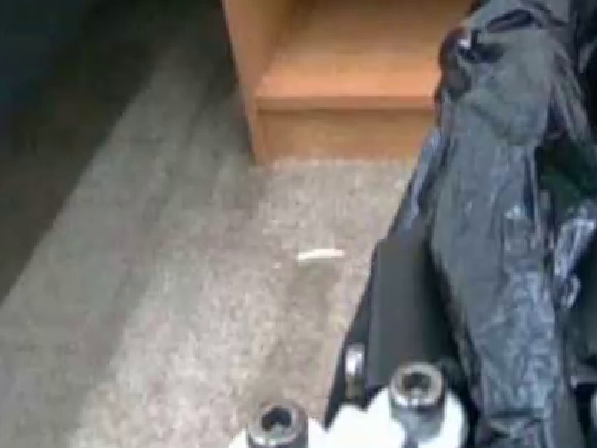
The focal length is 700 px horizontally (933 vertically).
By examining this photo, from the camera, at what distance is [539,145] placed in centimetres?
10.5

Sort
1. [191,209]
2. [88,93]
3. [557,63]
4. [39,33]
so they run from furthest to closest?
[88,93]
[191,209]
[39,33]
[557,63]

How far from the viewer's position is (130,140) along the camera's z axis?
0.912 meters

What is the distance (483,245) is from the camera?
0.325ft

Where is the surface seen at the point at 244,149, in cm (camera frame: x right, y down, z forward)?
(-6.2, -6.8, 85.9)

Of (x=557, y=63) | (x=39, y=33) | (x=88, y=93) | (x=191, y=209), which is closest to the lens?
(x=557, y=63)

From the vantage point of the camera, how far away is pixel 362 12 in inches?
34.61

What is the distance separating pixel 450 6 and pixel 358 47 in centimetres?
12.7

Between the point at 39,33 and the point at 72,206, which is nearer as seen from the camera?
the point at 39,33

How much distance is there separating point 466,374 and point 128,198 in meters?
0.775

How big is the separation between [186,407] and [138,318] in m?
0.112

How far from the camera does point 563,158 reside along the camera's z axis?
0.353 feet

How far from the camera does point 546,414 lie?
0.086 meters

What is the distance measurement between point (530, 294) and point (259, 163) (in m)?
0.745

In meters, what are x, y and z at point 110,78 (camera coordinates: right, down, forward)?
(-0.257, -0.154, 1.029)

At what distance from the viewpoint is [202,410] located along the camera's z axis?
0.619 meters

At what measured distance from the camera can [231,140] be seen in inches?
34.36

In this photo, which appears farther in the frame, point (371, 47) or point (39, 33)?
point (371, 47)

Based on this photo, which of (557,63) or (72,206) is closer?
(557,63)

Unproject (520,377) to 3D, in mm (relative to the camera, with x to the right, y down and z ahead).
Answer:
(29, 15, 89)

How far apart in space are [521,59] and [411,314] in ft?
0.128

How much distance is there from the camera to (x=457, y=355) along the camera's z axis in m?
0.099

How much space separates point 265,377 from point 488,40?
1.713ft
